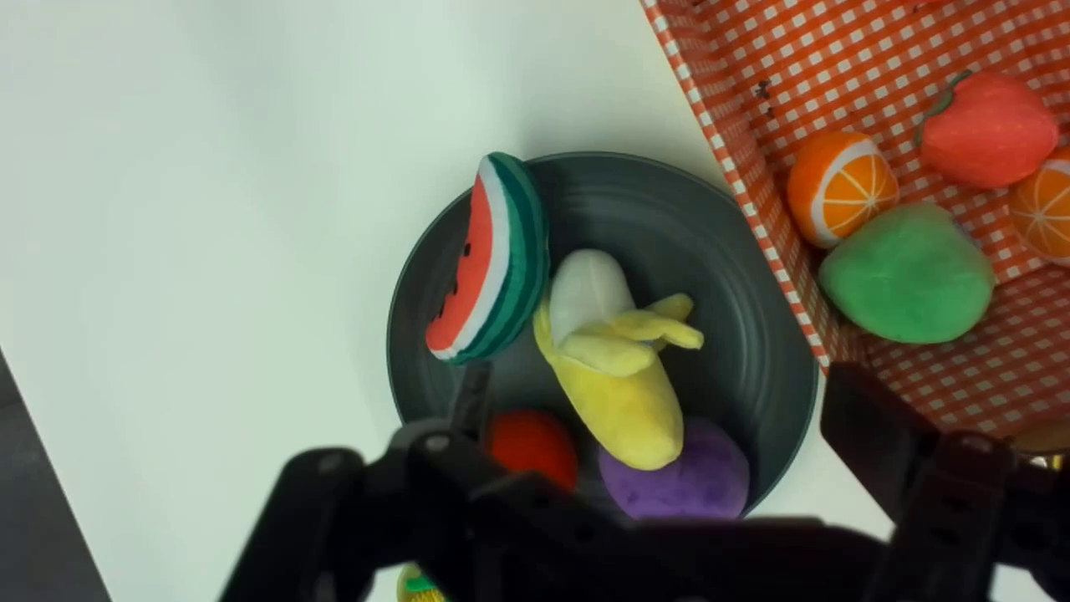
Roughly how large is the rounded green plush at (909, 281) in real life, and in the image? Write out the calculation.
True span ≈ 6.4 cm
Opposite edges: (863, 223), (956, 339)
Span in pixels = √((956 - 863)² + (339 - 223)²) = 149 px
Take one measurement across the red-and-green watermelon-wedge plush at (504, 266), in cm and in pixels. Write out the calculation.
True span ≈ 4.7 cm
Opposite edges: (462, 253), (547, 280)
Span in pixels = √((547 - 462)² + (280 - 253)²) = 89 px
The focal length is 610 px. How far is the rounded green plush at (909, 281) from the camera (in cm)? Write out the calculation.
Distance from the camera = focal length × true span / span in pixels = 610 × 6.4 / 149 = 26.2 cm
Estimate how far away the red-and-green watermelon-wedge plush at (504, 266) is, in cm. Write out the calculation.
Distance from the camera = focal length × true span / span in pixels = 610 × 4.7 / 89 = 32.2 cm
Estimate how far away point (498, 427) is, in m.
0.363
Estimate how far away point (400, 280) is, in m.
0.364
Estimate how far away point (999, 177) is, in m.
0.283
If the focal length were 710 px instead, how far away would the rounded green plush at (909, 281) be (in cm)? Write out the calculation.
Distance from the camera = focal length × true span / span in pixels = 710 × 6.4 / 149 = 30.5 cm
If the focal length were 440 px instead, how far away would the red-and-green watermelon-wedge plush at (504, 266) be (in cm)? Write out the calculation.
Distance from the camera = focal length × true span / span in pixels = 440 × 4.7 / 89 = 23.2 cm
